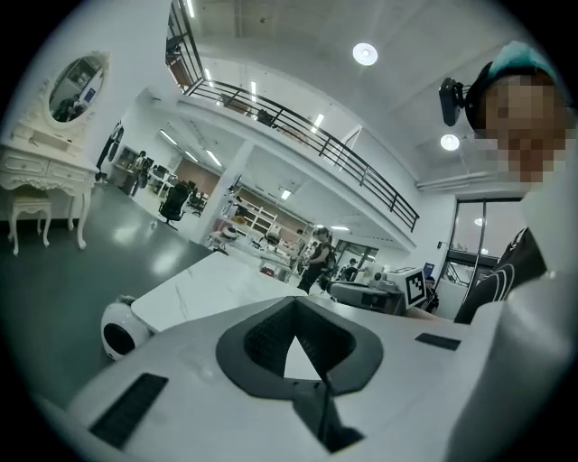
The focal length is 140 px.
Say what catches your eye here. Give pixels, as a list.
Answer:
- oval mirror (76, 90)

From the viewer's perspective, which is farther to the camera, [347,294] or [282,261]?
[282,261]

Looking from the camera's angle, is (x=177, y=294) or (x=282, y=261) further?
(x=282, y=261)

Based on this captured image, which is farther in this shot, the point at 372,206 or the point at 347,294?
the point at 372,206

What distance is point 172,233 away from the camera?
2185 mm

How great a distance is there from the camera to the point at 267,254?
10.223ft

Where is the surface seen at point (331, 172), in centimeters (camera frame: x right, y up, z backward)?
(86.0, 124.0, -275.8)

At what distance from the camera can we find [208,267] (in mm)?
581

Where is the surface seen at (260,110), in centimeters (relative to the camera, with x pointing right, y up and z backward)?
(-77.6, 296.4, -269.3)

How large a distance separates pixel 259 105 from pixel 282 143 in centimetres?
142.0

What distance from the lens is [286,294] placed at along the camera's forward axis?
0.764 m

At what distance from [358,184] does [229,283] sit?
3303 millimetres

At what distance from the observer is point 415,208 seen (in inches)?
150.23

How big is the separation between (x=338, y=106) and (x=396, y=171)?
2.700 meters

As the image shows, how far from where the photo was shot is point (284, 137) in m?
2.501

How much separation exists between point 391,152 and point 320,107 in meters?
2.971

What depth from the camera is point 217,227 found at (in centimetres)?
303.1

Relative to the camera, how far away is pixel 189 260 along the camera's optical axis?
176.0 cm
